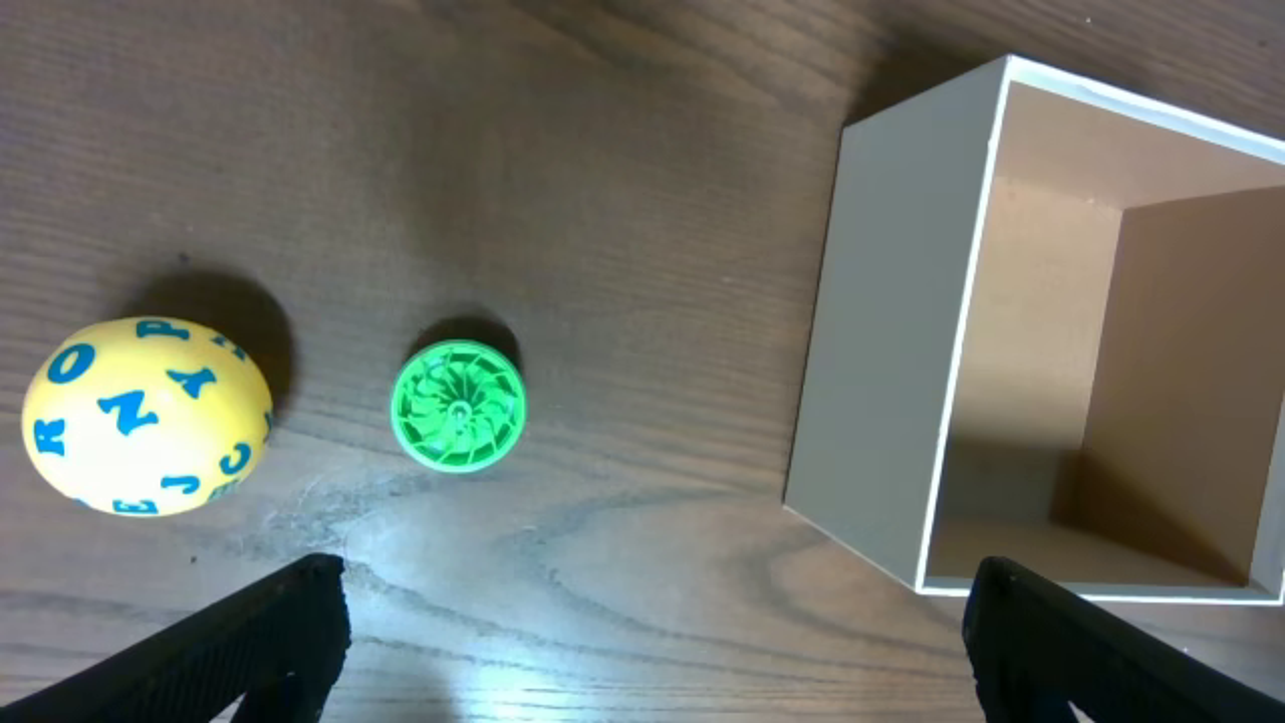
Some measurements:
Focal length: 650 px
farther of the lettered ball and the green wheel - The green wheel.
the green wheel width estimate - 5.1 cm.
